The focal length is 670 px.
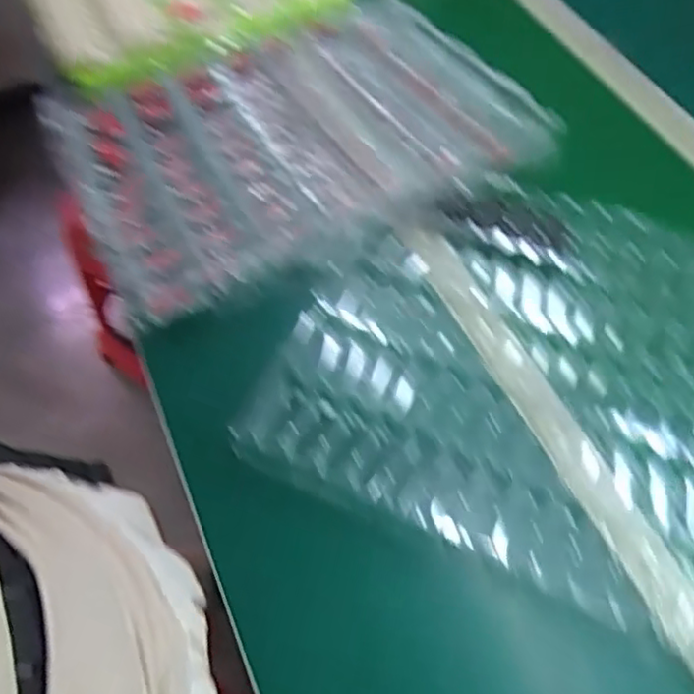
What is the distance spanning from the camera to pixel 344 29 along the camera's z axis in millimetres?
862

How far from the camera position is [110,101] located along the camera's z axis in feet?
2.645

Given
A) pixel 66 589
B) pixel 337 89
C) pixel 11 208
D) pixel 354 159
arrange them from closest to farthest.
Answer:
pixel 66 589
pixel 354 159
pixel 337 89
pixel 11 208

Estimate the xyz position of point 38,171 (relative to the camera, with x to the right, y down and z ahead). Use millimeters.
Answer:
(-897, -511, 1921)

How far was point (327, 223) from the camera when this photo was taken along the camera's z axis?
2.259 feet

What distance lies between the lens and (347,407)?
2.013ft

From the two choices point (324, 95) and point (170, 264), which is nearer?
point (170, 264)

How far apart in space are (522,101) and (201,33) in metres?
0.405

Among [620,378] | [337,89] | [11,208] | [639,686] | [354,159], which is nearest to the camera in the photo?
[639,686]

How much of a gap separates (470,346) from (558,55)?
1.381 ft

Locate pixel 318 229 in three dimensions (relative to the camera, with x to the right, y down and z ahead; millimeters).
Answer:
(-30, -120, 686)

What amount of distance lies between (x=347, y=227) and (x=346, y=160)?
81 mm

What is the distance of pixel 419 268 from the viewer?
0.691 m

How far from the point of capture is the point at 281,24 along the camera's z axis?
34.60 inches

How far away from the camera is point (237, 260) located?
25.41 inches

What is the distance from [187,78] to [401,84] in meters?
0.265

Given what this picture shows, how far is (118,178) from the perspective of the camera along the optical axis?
29.12 inches

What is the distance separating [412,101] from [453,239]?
0.183 metres

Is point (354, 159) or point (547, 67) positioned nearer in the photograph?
point (354, 159)

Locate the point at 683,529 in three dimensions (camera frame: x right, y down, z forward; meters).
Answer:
(0.275, 0.149, 0.553)

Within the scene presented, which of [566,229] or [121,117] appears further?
[121,117]

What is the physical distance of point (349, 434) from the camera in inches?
23.69

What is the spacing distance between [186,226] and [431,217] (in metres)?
0.256
